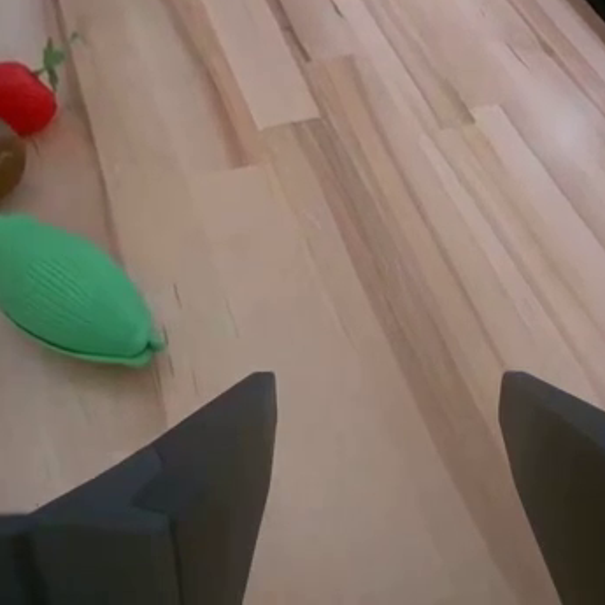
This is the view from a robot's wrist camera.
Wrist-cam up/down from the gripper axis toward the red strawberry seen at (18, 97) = Up.
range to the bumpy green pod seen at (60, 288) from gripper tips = 18.3 cm.
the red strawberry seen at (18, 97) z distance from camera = 30.4 cm.
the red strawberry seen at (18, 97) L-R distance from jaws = 18.4 cm left.
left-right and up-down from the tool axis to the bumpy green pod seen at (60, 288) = 12.8 cm left, 2.6 cm down.
